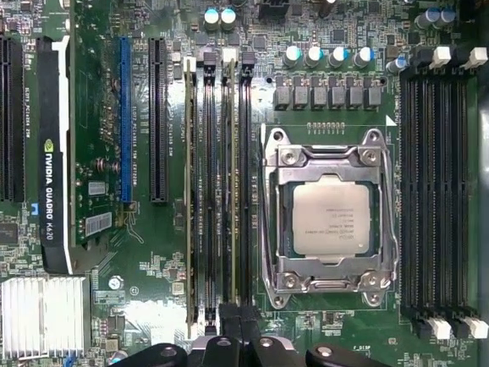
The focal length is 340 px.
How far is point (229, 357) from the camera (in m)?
0.100
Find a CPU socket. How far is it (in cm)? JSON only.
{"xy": [328, 239], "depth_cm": 18.6}
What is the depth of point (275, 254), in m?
0.189
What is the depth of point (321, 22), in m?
0.192
